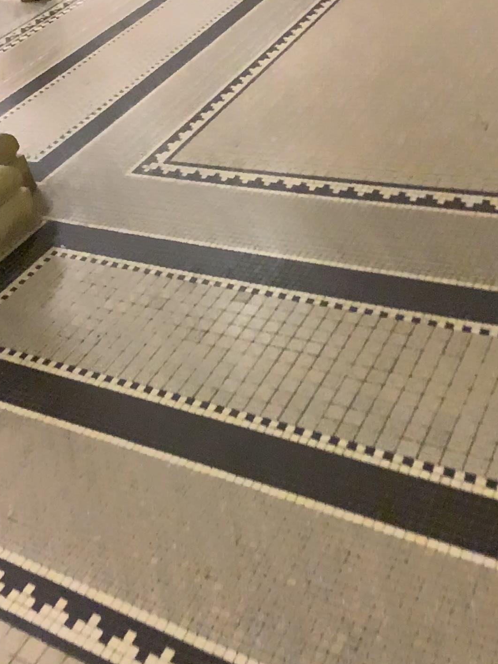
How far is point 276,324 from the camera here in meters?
1.86

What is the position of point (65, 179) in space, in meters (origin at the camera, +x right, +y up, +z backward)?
(-0.66, 0.55, -2.71)

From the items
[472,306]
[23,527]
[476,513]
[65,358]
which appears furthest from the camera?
[65,358]

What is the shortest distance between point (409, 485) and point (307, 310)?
1.99 ft

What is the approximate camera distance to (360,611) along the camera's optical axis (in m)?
1.23

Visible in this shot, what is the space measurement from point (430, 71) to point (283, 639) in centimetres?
231

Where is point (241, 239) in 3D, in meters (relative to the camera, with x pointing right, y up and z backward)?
(-0.02, 0.27, -2.19)

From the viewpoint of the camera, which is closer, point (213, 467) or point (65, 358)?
point (213, 467)

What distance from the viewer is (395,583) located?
1.26 meters

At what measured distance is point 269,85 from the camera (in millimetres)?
3031

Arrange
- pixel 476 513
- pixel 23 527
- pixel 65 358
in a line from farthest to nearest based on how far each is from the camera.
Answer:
pixel 65 358
pixel 23 527
pixel 476 513

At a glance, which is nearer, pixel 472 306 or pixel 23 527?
pixel 23 527

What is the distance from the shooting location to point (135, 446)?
1.63 metres

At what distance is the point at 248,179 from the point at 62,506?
1.31 m

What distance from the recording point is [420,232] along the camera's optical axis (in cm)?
204

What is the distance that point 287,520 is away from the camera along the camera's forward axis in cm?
140

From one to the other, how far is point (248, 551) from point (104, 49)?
3.15 meters

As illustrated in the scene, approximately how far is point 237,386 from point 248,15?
2643 millimetres

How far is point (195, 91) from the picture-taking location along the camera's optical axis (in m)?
3.13

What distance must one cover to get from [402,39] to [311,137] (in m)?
0.88

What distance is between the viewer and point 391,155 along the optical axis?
2.40m

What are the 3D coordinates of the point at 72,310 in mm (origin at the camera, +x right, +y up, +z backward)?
(-487, 61, -2068)
